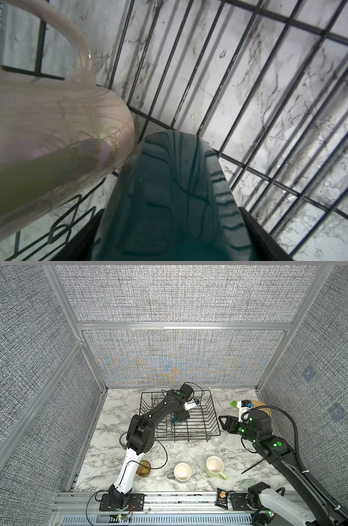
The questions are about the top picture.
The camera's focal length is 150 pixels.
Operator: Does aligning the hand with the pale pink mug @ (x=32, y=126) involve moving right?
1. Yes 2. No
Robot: 2
